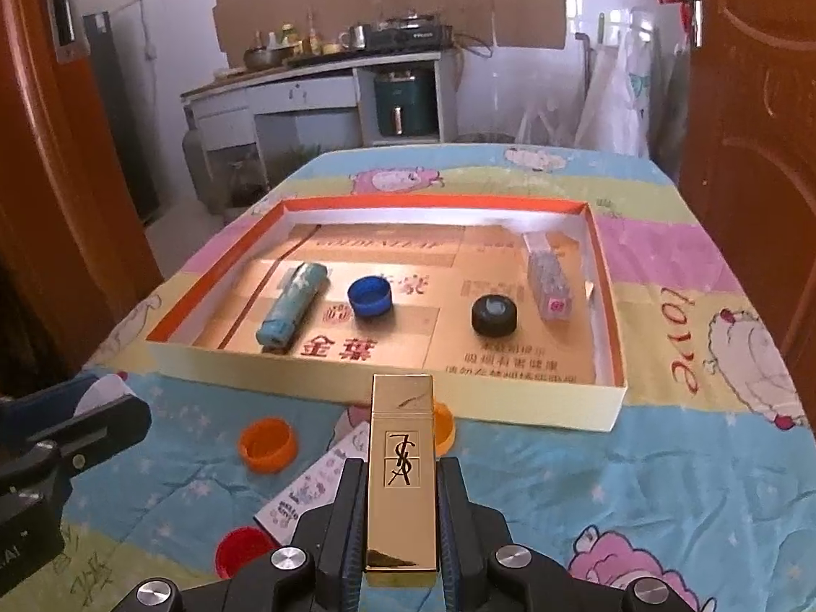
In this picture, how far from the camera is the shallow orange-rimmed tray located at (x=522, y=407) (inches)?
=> Around 8.6 in.
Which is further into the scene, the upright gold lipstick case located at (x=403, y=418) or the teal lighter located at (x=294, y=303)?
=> The teal lighter.
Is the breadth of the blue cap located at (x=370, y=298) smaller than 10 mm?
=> Nope.
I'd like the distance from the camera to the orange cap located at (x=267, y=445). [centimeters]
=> Around 23.1 cm.
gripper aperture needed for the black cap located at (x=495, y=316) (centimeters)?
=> Around 2.9 cm.
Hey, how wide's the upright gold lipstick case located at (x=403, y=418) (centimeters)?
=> Around 1.7 cm.
